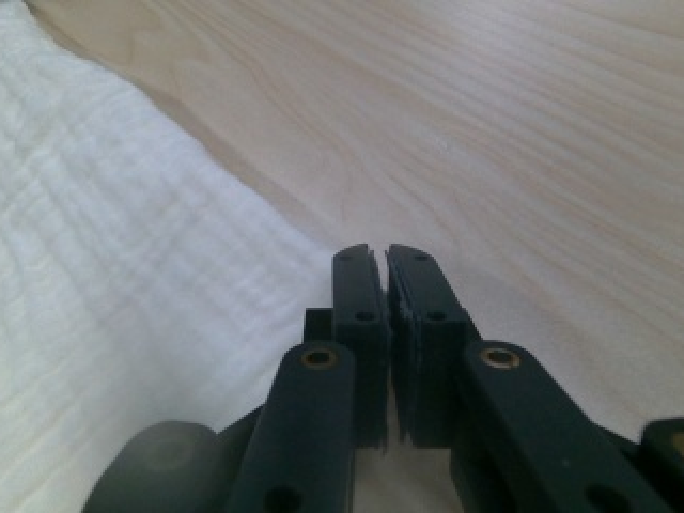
From where the camera sits, does point x=499, y=169 lie nearer than point x=492, y=336?

No

From where the camera sits, does point x=244, y=163 lie nearer than point x=629, y=133?

No

From where the camera sits, does point x=5, y=221 lie nearer than point x=22, y=364?

No

depth of point x=296, y=135

6.0 in

Distance of point x=499, y=169 relative to point x=5, y=221?

6.2 in

